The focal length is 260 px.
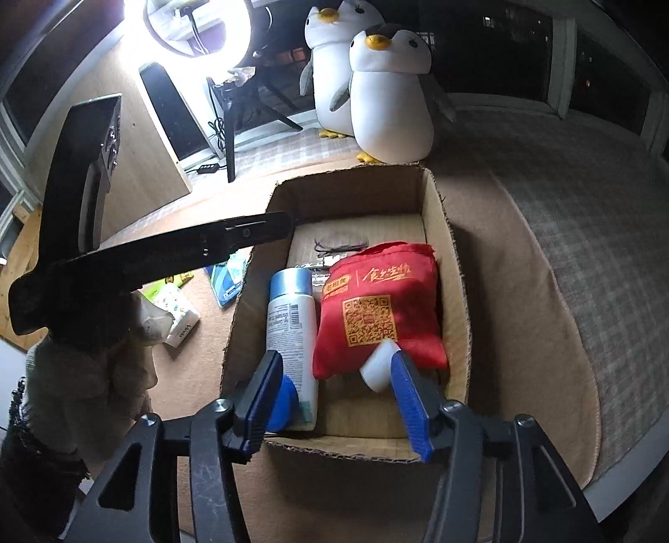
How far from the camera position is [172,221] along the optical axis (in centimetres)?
41.9

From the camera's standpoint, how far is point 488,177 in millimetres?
311

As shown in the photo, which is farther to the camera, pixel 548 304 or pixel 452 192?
pixel 452 192

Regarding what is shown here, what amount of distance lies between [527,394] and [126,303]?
1.044ft

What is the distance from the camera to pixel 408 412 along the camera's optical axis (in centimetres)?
8.5

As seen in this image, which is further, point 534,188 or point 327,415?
point 534,188

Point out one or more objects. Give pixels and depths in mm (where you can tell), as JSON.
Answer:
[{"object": "blue-capped spray bottle", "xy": [290, 329], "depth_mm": 213}, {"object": "patterned tissue pack", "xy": [178, 313]}, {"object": "small white block", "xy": [378, 366]}, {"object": "tripod", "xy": [229, 125]}, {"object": "red pouch", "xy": [376, 309]}, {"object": "cardboard box", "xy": [453, 250]}]

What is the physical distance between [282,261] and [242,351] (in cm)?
11.6

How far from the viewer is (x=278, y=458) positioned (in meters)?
0.195

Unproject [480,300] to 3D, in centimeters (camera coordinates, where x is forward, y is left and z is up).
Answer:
(23.1, -14.5, -1.2)

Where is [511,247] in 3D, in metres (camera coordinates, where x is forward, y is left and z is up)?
(0.250, -0.206, 0.049)

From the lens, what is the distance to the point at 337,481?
17.7 cm

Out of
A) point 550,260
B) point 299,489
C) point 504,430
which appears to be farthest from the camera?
point 550,260

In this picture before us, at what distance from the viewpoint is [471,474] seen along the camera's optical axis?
0.044 metres

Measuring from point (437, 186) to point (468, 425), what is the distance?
1.080ft

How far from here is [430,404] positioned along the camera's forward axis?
0.254 ft

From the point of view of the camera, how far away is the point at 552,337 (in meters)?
0.193

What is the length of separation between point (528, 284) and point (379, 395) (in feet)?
0.655
